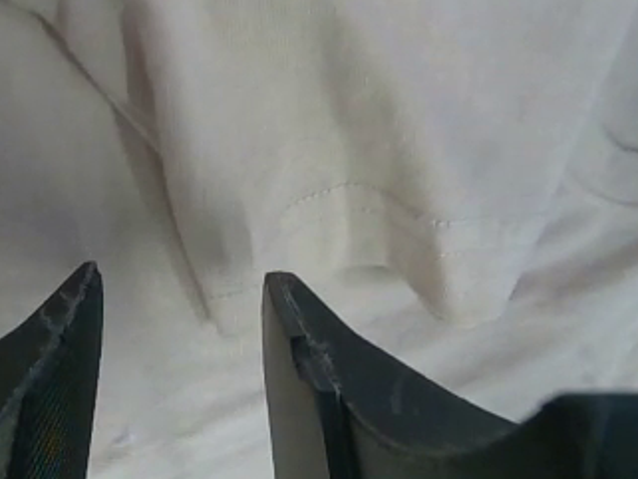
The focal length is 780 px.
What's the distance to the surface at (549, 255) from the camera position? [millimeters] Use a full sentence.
Measured from the camera, the surface at (549, 255) is 251 mm away.
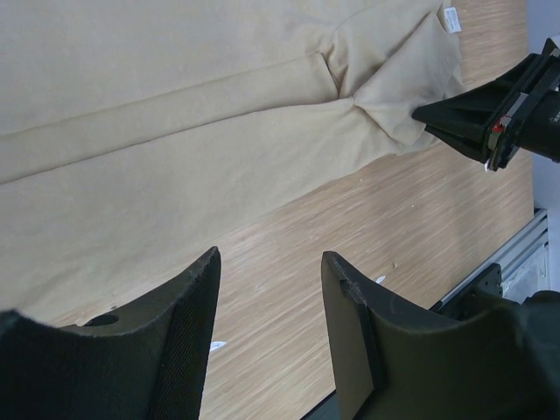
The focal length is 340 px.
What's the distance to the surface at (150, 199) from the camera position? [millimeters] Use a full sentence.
Measured from the camera, the surface at (150, 199) is 261 mm away.
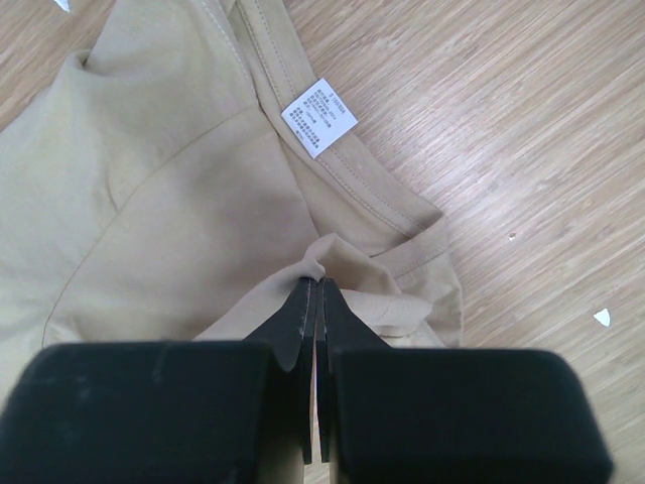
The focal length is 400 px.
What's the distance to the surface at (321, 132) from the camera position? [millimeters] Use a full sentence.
Measured from the camera, the surface at (321, 132) is 214 mm away.
